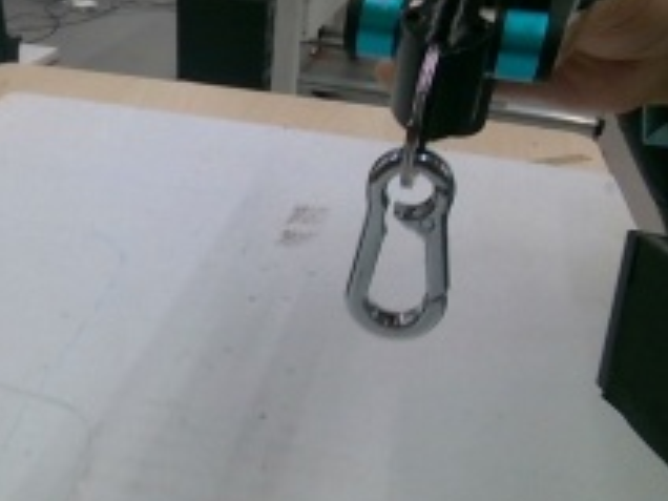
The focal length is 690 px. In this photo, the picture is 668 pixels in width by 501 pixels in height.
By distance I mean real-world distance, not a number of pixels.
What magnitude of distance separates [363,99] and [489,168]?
5.838ft

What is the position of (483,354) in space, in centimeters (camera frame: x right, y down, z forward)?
(7.2, 5.1, 36.3)

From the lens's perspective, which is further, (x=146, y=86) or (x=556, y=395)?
(x=146, y=86)

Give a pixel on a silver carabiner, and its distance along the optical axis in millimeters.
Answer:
(398, 256), 426 millimeters

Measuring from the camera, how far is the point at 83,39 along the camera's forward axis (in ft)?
8.66

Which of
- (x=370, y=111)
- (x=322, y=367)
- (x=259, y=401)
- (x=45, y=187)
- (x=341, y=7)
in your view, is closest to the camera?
(x=259, y=401)

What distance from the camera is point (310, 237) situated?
0.43 m

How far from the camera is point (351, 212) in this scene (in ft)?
1.51

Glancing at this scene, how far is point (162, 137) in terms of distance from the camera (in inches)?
20.75

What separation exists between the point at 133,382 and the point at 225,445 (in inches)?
2.16

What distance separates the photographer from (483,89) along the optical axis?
153mm

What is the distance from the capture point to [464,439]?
1.033ft

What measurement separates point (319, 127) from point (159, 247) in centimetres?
24.2

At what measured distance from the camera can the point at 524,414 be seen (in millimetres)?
334

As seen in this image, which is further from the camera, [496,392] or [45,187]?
[45,187]

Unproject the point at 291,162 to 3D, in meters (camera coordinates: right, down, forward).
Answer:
(-0.033, -0.066, 0.512)

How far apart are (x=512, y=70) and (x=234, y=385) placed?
0.685 feet

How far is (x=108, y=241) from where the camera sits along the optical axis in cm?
40.1
